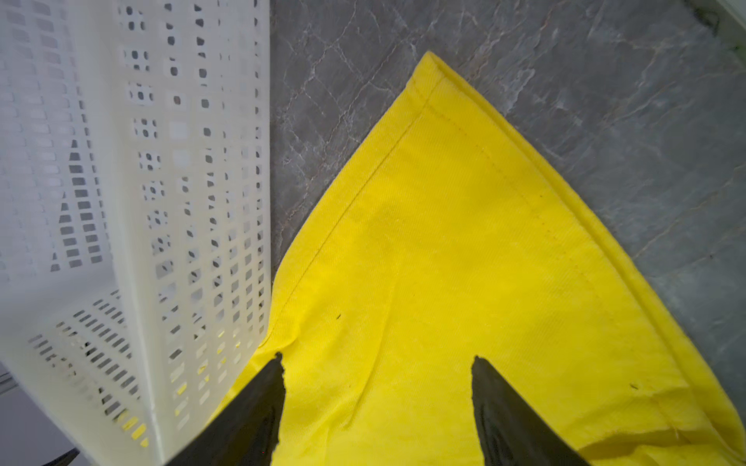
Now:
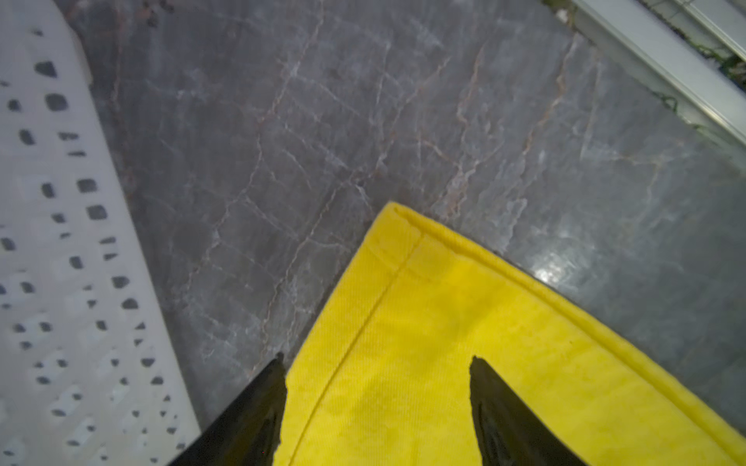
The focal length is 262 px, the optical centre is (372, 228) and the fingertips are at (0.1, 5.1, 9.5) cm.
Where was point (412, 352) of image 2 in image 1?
[417, 183]
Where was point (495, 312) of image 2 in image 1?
[486, 156]
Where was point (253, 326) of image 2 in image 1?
[319, 145]
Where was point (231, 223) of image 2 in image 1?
[324, 63]
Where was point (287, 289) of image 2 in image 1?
[346, 120]
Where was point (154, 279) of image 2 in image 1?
[270, 99]
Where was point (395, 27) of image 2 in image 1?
out of view
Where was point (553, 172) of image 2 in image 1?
[562, 48]
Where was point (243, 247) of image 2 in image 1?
[327, 83]
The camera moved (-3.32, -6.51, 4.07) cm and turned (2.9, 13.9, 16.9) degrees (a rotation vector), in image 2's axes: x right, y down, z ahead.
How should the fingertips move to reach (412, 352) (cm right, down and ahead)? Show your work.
Match in image 1: (417, 183)
Lens distortion: small
Without the rotation = (417, 183) rotated by (-2.9, -13.9, -16.9) degrees = (341, 195)
Parallax in y = 195 - 352 = -157 px
Pixels from centre = 195 - 228 = -33 px
Depth = (focal length × move down - pixels from centre × move ahead) / parallax = (262 × (-6.51) - (-33) × 4.07) / (-157) = (-1705.62 - (-134.31)) / (-157) = -1571.31 / (-157) = 10.0 cm
Right of the camera ≈ 1.5 cm
Down from the camera ≈ 4.5 cm
Offset = (right, down, depth) - fingertips = (1.5, 4.5, 10.0) - (0.1, 5.1, 9.5) = (1.4, -0.6, 0.5) cm
If I closed now, would that point be between the fingertips? maybe
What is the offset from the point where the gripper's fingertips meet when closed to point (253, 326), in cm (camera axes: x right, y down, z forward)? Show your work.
Match in image 1: (319, 145)
Lens distortion: small, but non-square pixels can throw off triangulation
Depth ≈ 11.7 cm
Right of the camera ≈ -5.3 cm
Down from the camera ≈ 4.1 cm
Offset = (right, down, depth) - fingertips = (-5.3, 4.1, 11.7) - (0.1, 5.1, 9.5) = (-5.4, -1.0, 2.2) cm
If I closed now, would that point be between the fingertips? no
